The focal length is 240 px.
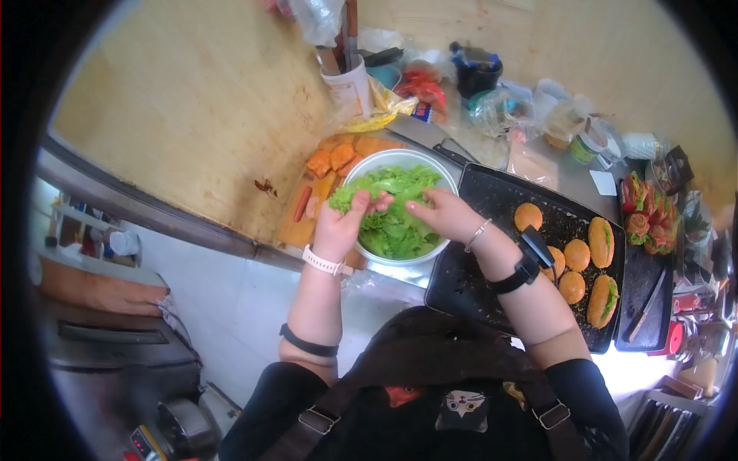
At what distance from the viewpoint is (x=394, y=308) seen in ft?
4.335

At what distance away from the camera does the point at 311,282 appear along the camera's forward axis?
1.036 ft

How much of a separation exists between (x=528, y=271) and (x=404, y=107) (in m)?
0.614

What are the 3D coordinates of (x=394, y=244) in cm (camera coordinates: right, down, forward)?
(0.9, 0.6, 53.3)

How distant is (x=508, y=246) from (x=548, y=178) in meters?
0.457

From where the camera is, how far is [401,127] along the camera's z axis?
34.05 inches

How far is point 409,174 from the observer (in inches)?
20.30

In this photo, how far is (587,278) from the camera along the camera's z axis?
0.498 meters

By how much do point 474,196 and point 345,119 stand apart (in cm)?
42.3

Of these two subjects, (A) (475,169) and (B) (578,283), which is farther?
(A) (475,169)

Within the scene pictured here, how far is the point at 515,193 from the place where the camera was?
0.578 m

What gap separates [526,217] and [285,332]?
57.6 cm

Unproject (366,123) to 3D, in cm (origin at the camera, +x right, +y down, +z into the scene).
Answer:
(-7.5, -36.7, 66.8)

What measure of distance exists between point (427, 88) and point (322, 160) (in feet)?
1.254

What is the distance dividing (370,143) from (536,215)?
51.0 centimetres

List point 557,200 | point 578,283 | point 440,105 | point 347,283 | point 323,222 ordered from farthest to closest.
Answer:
point 347,283
point 440,105
point 557,200
point 578,283
point 323,222

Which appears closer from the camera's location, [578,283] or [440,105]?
[578,283]

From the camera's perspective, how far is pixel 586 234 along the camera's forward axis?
20.44 inches

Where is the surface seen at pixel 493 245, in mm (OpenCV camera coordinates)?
(135, 5, 292)

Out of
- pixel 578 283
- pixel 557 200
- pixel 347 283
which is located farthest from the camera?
pixel 347 283

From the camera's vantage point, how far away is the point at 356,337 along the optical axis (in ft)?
4.225

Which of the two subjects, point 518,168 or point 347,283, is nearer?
point 518,168

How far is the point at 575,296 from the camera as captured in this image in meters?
0.458
